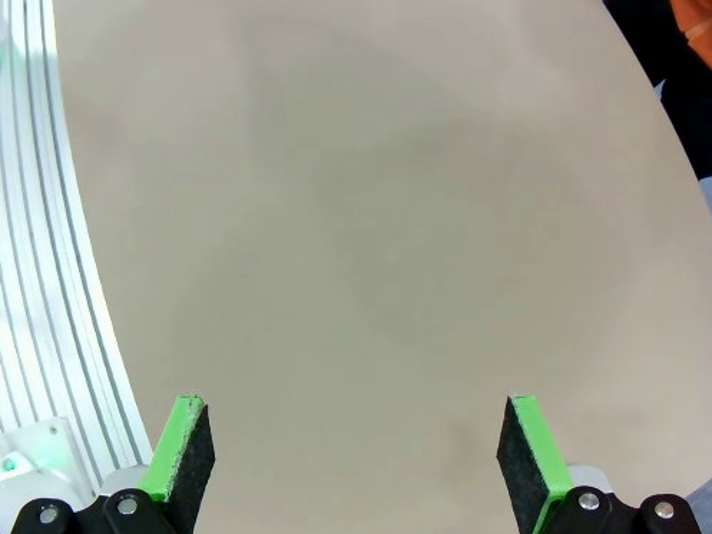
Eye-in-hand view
Query: Please give distance of the point at column 22, row 308 from the point at column 169, row 375. I need it in centimeters. Tell me briefly.
Result: Around 29.9 cm.
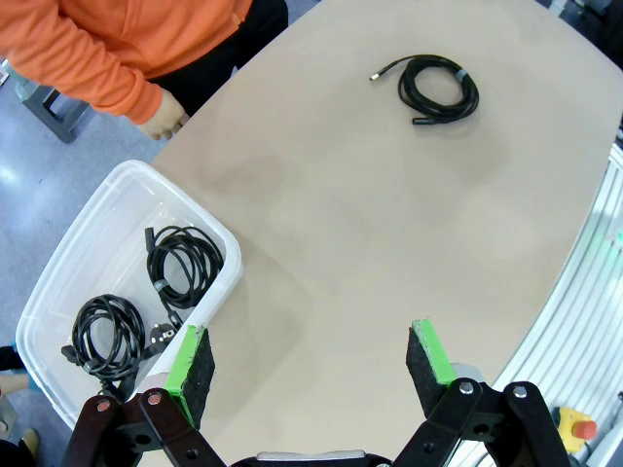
Query: Please give distance of the point at column 531, row 45 from the point at column 123, row 180. I need it in centimeters. Tell me briefly.
Result: Around 73.6 cm.
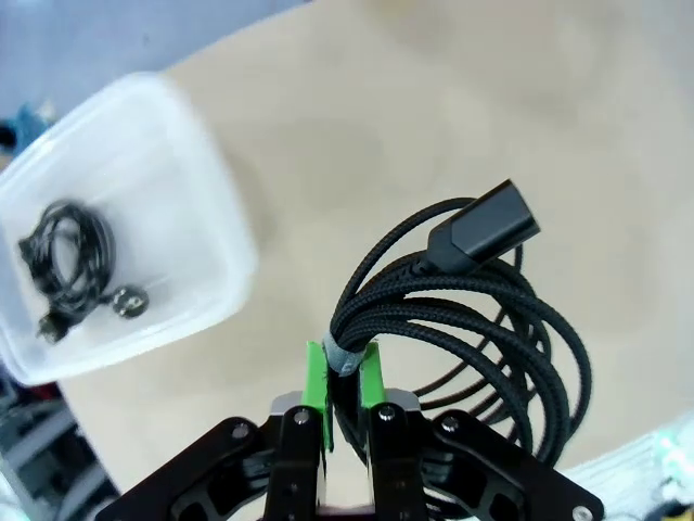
Query: Please give distance of the point at column 53, row 23 from the container at column 233, row 272. I need it in centimeters. Tell me briefly.
Result: Around 193.4 cm.
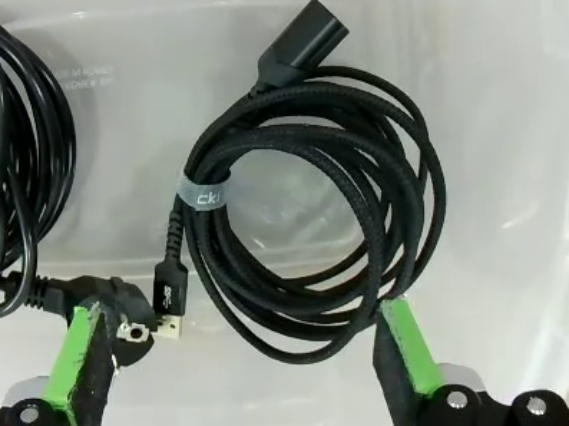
Query: Please give distance of the point at column 70, row 99 from the point at column 443, row 238. I need it in centimeters. Tell me briefly.
Result: Around 18.8 cm.
